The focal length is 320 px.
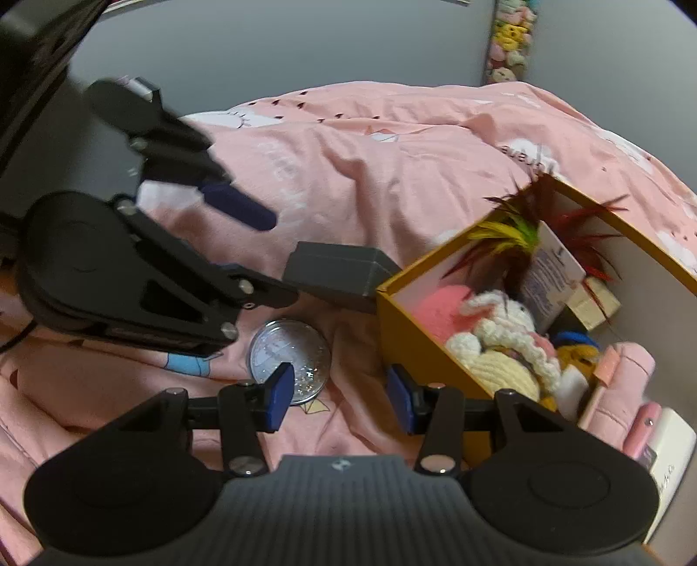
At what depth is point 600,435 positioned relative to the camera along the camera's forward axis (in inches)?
5.43

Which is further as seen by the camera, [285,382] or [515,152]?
[515,152]

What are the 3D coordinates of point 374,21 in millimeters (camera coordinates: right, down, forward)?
(157, -1327, 1175)

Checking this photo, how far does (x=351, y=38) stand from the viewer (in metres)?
1.202

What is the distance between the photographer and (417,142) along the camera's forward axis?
41.2 centimetres

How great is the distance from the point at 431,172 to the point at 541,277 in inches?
6.21

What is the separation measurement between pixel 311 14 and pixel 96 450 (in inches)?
62.41

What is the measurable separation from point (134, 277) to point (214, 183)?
0.087 metres

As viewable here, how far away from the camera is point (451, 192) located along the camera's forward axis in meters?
0.307

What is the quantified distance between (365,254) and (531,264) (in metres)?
0.149

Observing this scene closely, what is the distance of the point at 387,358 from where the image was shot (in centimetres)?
24.7

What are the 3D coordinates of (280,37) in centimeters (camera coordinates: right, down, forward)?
(-26.3, -108.5, 105.4)

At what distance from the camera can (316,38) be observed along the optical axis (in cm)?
113.0

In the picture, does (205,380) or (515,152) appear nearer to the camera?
(205,380)

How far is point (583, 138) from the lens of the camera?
0.428 metres

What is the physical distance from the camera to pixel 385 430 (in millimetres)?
236
